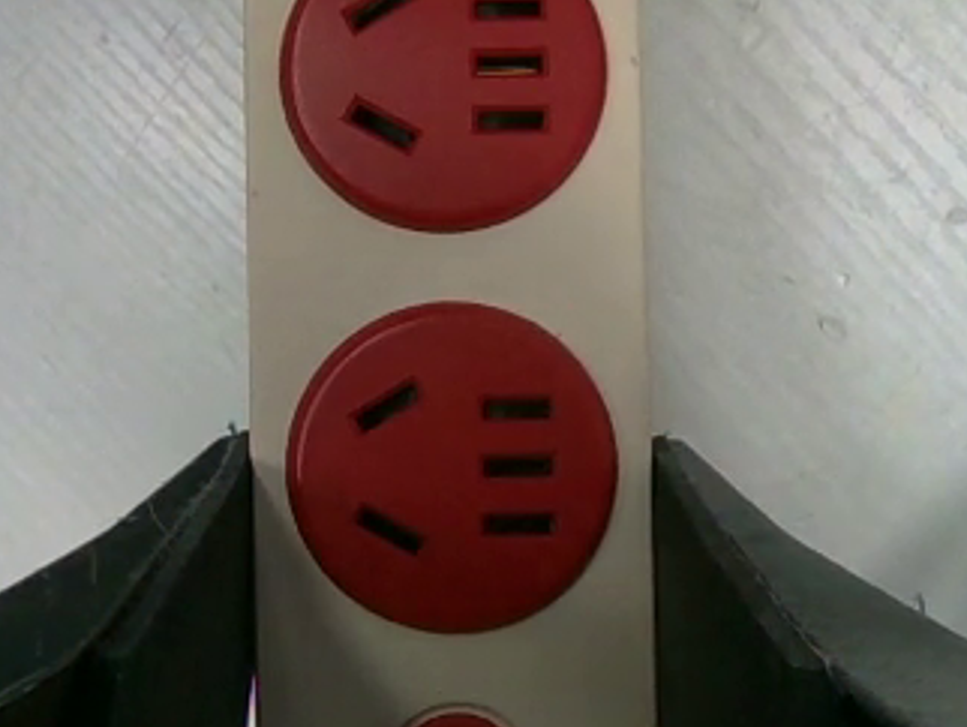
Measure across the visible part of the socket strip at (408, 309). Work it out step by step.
Actual size ≈ 4.4 cm
Opposite edges: (254, 312), (644, 305)
Size in the image = sqrt((644 - 254)^2 + (312 - 305)^2) = 390 px
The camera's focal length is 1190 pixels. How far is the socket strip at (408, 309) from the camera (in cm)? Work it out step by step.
Distance from the camera = focal length * actual size / size in the image = 1190 * 4.4 / 390 = 13.4 cm
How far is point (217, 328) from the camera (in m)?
0.195
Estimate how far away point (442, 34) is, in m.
0.131
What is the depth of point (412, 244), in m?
0.132
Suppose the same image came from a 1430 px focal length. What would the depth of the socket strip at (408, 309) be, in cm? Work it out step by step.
Distance from the camera = focal length * actual size / size in the image = 1430 * 4.4 / 390 = 16.1 cm
